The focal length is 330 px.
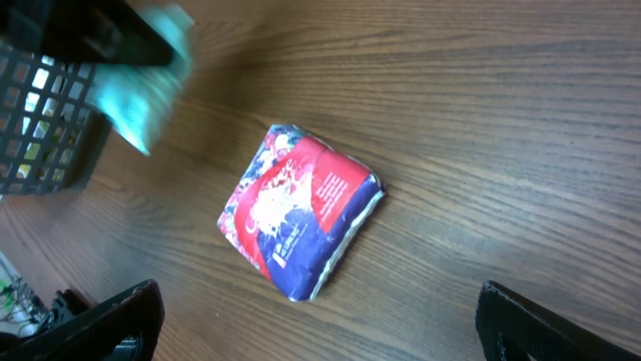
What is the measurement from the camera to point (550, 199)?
0.25 metres

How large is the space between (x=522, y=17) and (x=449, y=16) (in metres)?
0.06

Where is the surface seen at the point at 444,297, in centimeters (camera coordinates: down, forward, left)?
(9.9, 27.2, -10.6)

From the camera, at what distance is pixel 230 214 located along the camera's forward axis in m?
0.33

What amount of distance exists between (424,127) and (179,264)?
0.35m

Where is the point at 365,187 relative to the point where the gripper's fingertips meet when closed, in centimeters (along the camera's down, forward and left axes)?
(-2.8, 17.5, -3.9)

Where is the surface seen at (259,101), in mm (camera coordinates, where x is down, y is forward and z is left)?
(-97, 409, 73)

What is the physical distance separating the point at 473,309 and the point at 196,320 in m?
0.32

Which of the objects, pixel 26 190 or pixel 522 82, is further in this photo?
pixel 26 190

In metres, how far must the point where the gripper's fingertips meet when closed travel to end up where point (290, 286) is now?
0.20

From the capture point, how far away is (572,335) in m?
0.06

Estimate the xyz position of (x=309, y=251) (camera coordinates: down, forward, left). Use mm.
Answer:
(62, 280, 7)

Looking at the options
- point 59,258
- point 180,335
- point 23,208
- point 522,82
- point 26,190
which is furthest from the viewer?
point 23,208

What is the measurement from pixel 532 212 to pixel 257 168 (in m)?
0.24

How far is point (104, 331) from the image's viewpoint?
0.07 metres

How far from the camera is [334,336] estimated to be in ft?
1.03

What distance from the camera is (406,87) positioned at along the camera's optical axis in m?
0.32

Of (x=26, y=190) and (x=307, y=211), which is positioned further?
(x=26, y=190)

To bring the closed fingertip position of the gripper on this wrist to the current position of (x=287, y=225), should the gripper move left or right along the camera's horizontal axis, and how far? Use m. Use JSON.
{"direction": "left", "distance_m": 0.026}

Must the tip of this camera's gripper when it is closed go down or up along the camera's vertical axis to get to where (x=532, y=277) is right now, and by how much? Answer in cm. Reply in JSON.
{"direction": "down", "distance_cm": 4.0}

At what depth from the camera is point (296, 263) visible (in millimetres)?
283

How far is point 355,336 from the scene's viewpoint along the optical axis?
0.30m

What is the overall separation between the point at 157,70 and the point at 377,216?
242 millimetres

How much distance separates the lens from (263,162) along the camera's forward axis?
0.32m

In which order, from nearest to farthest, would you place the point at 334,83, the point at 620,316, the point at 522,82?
1. the point at 620,316
2. the point at 522,82
3. the point at 334,83

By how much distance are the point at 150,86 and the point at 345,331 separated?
290 millimetres

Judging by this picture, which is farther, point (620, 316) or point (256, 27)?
point (256, 27)
